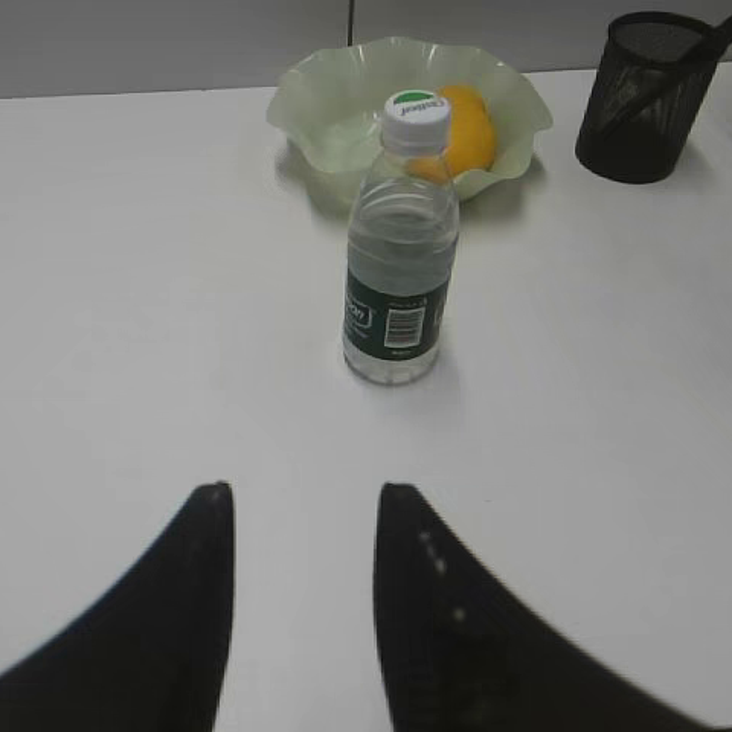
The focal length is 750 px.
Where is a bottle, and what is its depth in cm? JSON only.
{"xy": [401, 260], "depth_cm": 38.1}
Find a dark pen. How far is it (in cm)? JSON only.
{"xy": [697, 46], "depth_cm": 53.0}
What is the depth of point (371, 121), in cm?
64.9
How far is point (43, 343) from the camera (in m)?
0.479
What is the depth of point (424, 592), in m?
0.086
